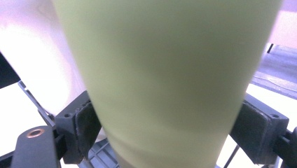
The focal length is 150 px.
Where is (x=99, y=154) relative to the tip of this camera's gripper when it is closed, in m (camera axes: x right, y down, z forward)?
(-0.068, 0.080, 0.072)

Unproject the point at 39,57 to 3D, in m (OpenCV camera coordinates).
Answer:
(-0.072, -0.017, 0.100)

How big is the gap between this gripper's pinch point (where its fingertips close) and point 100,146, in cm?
12.7

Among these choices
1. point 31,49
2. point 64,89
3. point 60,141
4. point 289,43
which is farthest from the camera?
point 289,43

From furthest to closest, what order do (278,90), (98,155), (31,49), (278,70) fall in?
(278,70) → (278,90) → (98,155) → (31,49)

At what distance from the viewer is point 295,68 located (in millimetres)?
1596

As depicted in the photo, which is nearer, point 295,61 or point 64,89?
point 64,89

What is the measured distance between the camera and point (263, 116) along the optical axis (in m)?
0.066

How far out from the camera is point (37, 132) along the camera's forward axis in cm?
6.0

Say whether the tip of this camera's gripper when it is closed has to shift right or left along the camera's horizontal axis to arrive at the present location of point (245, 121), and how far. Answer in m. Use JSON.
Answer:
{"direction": "right", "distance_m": 0.039}

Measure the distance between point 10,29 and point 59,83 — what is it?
43mm

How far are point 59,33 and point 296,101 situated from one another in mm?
372

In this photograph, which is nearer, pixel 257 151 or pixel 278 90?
pixel 257 151

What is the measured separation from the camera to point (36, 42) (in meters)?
0.093

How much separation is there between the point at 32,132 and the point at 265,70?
6.524ft

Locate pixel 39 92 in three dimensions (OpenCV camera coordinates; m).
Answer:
(-0.088, 0.007, 0.122)

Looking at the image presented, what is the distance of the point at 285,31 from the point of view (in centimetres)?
117.6

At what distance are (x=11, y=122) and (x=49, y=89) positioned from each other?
214 millimetres

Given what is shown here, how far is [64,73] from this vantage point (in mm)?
109

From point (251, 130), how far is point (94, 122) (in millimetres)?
78

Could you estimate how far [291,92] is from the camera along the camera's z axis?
132.6 cm

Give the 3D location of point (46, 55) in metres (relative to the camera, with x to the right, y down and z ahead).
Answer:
(-0.066, -0.019, 0.099)

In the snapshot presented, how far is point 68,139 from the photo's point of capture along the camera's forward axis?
66mm

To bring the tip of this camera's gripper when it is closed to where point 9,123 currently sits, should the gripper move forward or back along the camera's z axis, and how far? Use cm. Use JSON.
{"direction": "forward", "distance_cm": 14.1}

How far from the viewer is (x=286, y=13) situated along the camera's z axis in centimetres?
111.9

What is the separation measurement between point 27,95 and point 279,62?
2223 millimetres

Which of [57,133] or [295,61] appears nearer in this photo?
[57,133]
